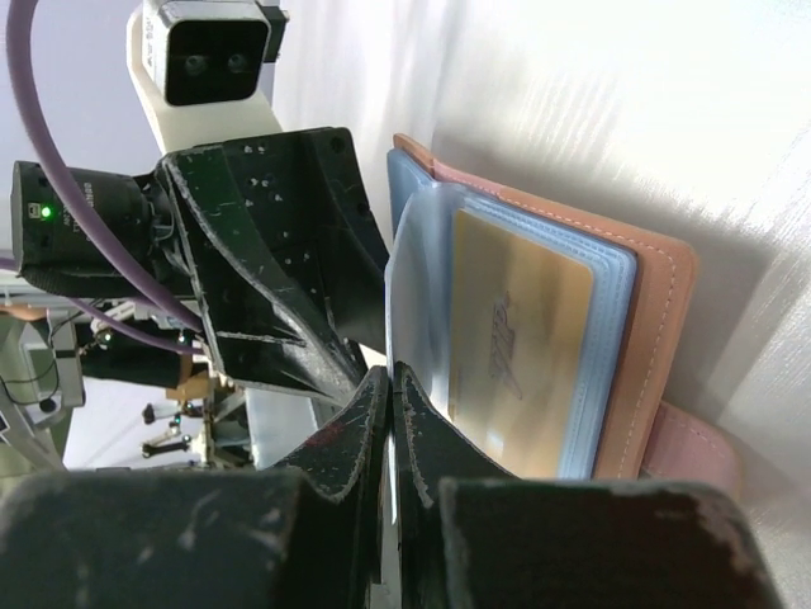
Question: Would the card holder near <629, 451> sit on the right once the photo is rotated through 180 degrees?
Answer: no

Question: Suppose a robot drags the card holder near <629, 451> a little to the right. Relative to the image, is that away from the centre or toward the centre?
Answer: away from the centre

